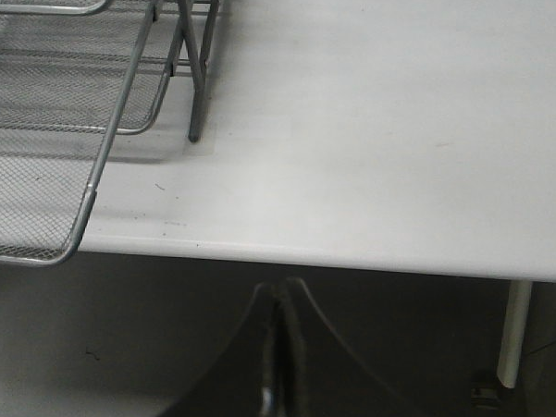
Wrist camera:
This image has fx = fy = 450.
distance camera pixel (217, 0)
Reply in plain English. The distance between the lens and pixel (217, 0) is 527 mm.
Given pixel (149, 246) and pixel (23, 382), return the one farther from the camera. Reply in plain English. For pixel (149, 246) versus pixel (23, 382), the deeper object is pixel (23, 382).
Give me the range from the camera to pixel (76, 300). Reply in plain English. From where the picture was taken, pixel (76, 300) is about 1068 mm away.
